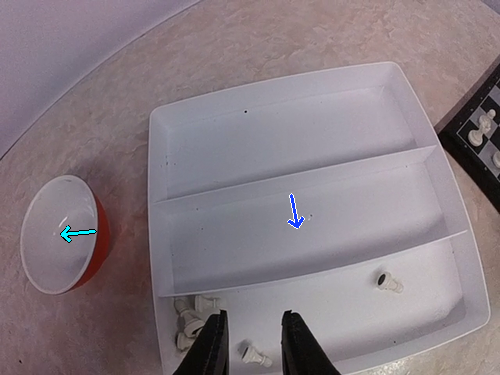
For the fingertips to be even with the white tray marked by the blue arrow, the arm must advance 13.4 cm.
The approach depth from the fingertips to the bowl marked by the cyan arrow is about 14.2 cm.
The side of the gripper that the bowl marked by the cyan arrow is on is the left.
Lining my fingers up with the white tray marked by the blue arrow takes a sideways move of 4.0 cm right.
